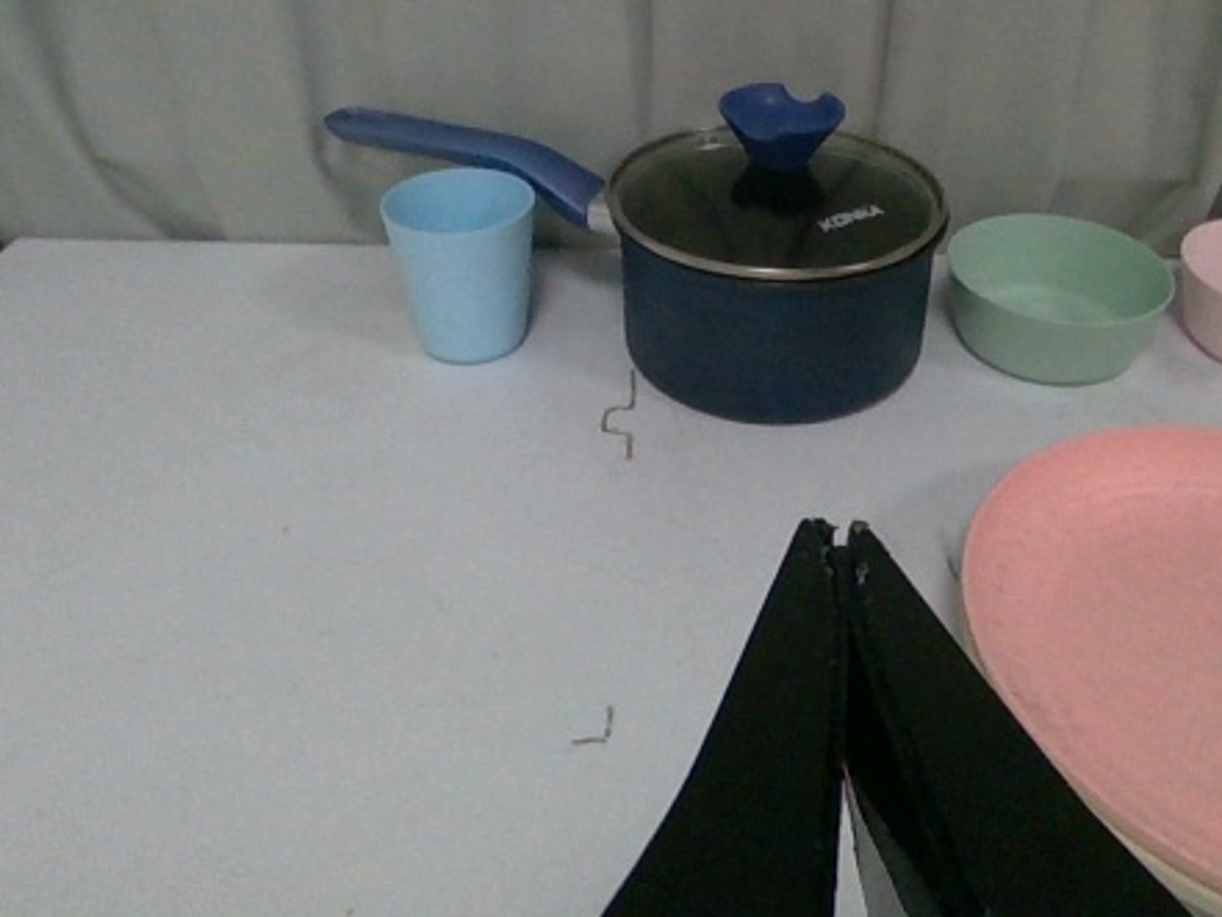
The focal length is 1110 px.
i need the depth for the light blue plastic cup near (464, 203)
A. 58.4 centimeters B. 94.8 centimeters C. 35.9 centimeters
A.
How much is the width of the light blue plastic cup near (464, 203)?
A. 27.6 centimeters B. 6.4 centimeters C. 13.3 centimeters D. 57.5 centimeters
B.
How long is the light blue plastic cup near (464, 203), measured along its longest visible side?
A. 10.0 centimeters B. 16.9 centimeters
A.
